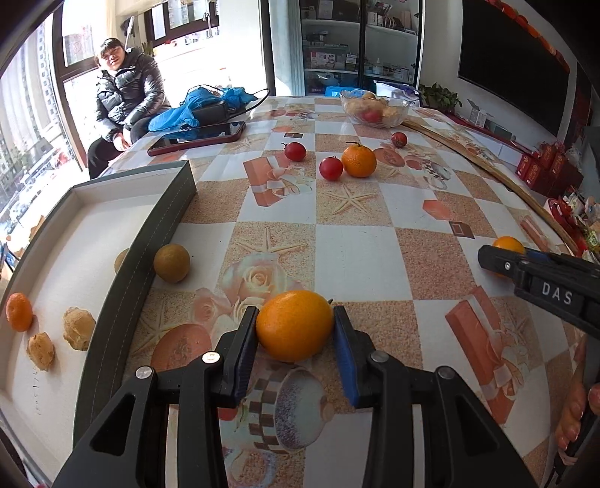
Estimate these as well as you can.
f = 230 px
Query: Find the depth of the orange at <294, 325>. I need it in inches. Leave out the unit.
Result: 4
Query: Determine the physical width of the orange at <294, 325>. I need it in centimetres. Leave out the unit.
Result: 4
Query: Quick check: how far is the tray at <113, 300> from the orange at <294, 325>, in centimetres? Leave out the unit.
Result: 10
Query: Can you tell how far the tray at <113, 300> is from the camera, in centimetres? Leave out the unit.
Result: 10
